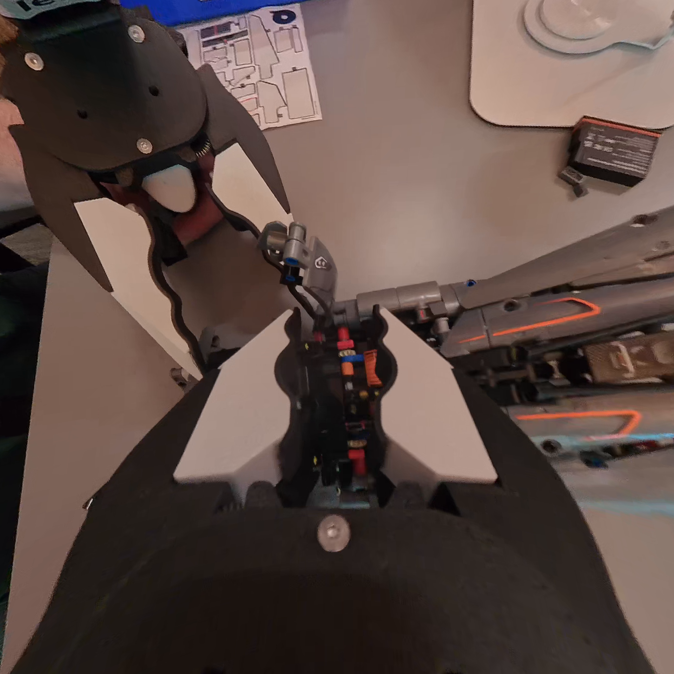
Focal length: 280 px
If I drew a straight line from point x=118, y=356 to the white tray seen at x=510, y=91, how long would it be? Reply in plain English.
Looks like 388 millimeters.
i need the depth for the white tray seen at x=510, y=91
Reply in plain English.
Roughly 240 millimeters.
Tell me: point x=671, y=391 or the sticker sheet seen at x=262, y=62, which is nearer the camera? Reply in plain English.
That would be point x=671, y=391.
From this vantage point, how far off is point x=473, y=150? Reply in plain English.
That's 235 millimeters.
From the camera's viewpoint, is point x=69, y=299 closer in than point x=67, y=150? Yes or no?
No
Tell me the distance from the viewpoint to point x=433, y=600. Reply in plain English.
Around 42 millimeters.
